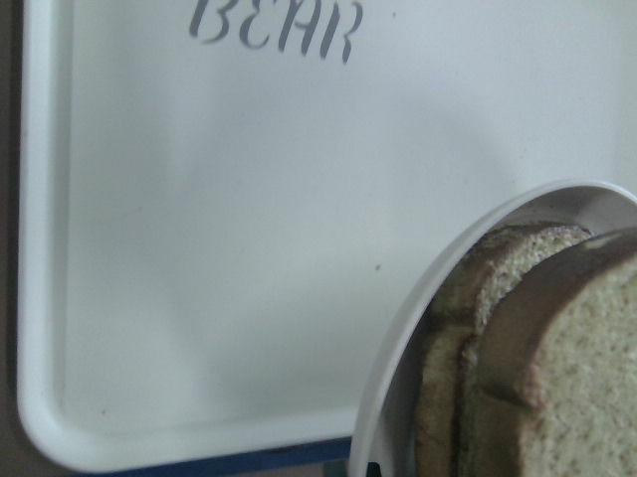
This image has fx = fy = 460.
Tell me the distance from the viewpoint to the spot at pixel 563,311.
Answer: 0.122 metres.
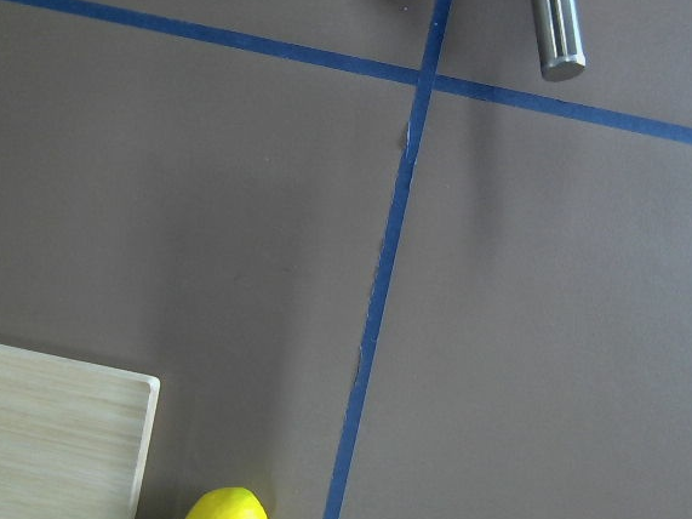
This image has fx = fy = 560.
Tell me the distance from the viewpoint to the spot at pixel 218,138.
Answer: 0.371 metres.
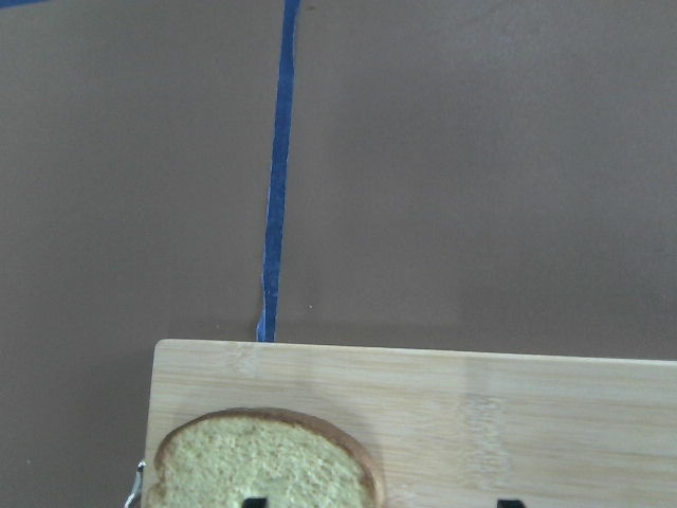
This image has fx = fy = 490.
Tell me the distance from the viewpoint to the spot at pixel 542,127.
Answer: 0.239 metres.
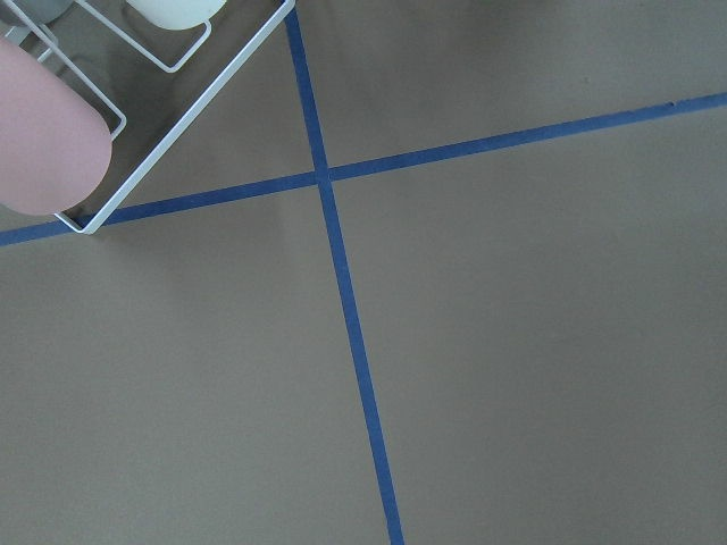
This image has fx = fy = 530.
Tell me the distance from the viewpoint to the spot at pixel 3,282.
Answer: 0.370 metres.
